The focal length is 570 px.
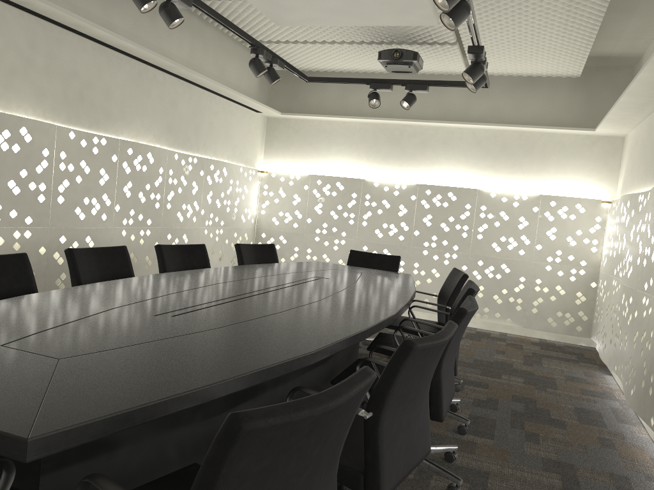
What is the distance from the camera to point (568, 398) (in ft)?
12.1

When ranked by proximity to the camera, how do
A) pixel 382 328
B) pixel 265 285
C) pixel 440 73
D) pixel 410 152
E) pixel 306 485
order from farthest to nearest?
pixel 410 152 → pixel 440 73 → pixel 265 285 → pixel 382 328 → pixel 306 485

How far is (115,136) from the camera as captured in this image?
417 cm

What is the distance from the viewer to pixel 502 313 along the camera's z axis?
560 centimetres

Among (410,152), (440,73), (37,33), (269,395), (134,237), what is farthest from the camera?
(410,152)

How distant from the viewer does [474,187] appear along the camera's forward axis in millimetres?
5774

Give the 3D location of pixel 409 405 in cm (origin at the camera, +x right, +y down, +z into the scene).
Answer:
(23, 46, 161)

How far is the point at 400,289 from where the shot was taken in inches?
125

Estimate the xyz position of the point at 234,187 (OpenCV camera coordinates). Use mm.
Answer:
(-957, -595, 5833)

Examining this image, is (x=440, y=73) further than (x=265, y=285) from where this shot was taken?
Yes

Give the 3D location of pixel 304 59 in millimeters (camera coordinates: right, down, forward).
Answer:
(-224, -1835, 5601)

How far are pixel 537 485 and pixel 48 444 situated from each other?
6.88 feet

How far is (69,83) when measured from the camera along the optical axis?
370 cm

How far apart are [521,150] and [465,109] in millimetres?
705

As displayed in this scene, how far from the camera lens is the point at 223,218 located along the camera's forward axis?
5735 millimetres

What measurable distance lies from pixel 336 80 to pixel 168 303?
2.90 m

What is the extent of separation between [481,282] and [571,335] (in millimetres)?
950

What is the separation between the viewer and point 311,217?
6.21 m

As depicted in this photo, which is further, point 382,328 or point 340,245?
point 340,245

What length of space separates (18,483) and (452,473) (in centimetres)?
156

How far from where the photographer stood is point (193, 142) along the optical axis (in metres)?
5.15

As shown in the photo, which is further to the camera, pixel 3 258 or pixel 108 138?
pixel 108 138

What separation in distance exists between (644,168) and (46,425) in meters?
4.44
